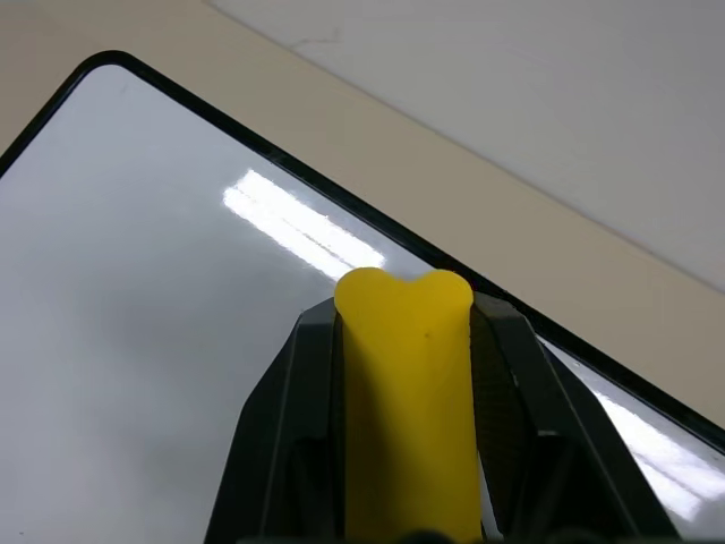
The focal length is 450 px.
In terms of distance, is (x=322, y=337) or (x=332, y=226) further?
(x=332, y=226)

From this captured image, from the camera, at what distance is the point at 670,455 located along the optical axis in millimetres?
94

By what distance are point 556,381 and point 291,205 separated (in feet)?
0.25

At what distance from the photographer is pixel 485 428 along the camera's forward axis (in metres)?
0.08

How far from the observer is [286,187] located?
119mm

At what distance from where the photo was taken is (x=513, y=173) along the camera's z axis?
0.408 ft

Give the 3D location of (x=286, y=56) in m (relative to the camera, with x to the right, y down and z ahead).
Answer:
(-0.021, -0.066, 0.135)

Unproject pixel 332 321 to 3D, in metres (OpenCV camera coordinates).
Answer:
(-0.004, 0.009, 0.080)

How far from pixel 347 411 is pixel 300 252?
0.04 metres

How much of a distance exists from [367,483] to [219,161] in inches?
3.49

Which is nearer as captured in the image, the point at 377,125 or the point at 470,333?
the point at 470,333

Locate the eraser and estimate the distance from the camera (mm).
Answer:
(408, 397), 84 mm

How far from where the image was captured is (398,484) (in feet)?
0.26

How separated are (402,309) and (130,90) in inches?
4.16

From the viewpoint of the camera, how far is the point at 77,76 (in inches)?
5.29

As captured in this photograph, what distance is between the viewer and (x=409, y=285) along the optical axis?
3.44 inches

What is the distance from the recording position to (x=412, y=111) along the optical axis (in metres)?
0.13
